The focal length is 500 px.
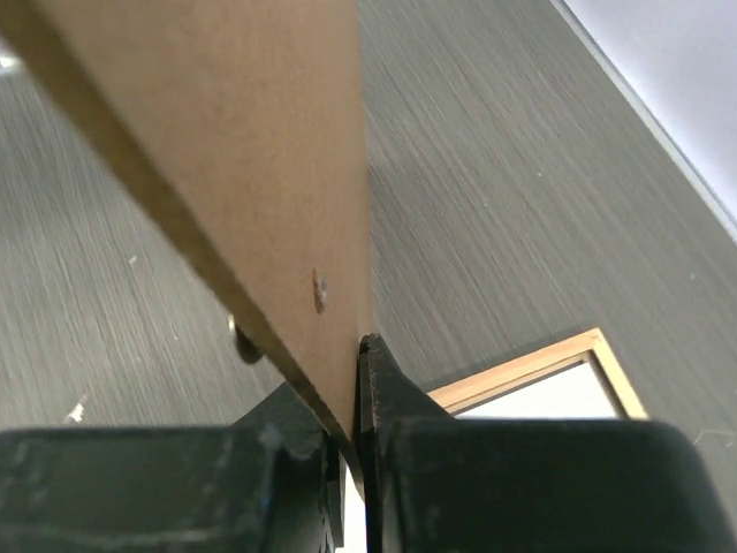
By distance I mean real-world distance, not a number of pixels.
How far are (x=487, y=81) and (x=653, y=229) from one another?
0.23 meters

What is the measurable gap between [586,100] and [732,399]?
325 mm

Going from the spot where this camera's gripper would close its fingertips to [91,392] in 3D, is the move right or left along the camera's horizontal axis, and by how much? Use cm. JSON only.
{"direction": "left", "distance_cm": 19.6}

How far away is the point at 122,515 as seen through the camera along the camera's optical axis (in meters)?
0.03

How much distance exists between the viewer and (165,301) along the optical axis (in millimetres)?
388

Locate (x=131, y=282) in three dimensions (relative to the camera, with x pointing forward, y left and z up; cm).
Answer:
(38.9, 18.6, -0.5)

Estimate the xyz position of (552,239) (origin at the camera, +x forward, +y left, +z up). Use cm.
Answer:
(46.1, -17.0, 3.5)

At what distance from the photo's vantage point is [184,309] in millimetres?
388

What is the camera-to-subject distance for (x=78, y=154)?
0.43 meters

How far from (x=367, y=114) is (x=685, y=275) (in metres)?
0.34

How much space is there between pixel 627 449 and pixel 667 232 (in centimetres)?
53.0

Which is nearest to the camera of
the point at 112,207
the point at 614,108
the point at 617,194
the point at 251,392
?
the point at 251,392

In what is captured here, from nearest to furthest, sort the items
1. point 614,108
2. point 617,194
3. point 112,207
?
1. point 112,207
2. point 617,194
3. point 614,108

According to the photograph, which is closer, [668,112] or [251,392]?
[251,392]

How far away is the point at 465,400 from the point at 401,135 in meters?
0.26

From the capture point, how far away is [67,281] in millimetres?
383

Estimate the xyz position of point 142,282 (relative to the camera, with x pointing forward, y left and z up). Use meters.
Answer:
(0.391, 0.178, -0.005)

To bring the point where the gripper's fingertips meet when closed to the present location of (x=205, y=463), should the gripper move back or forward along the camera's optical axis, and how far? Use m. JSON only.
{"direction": "back", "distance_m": 0.117}

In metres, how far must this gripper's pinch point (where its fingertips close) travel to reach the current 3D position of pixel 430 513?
0.12

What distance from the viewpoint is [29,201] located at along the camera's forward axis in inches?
15.89

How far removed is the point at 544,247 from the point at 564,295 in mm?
49

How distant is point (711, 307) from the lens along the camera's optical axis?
0.46 metres

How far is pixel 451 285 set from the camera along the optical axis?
1.407ft

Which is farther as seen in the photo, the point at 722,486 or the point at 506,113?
the point at 506,113

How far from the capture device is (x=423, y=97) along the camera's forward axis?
1.661ft

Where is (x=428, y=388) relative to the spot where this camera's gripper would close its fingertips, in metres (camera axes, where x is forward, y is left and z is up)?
(0.242, -0.051, -0.069)

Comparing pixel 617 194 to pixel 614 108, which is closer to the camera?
pixel 617 194
